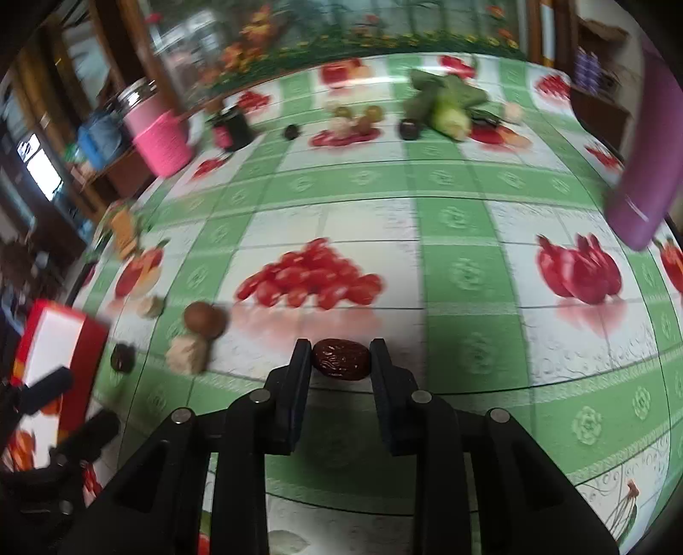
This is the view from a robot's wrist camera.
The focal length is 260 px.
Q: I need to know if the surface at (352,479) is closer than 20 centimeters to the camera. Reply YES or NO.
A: YES
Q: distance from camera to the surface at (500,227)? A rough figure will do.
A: 16 centimeters
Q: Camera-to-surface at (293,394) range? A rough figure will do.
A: 8 centimeters
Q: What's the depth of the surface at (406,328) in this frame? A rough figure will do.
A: 13 centimeters
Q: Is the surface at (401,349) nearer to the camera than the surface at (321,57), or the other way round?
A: The surface at (401,349)
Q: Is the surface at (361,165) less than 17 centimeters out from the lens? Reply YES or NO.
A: NO
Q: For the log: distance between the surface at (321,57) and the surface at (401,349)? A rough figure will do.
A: 123 centimeters
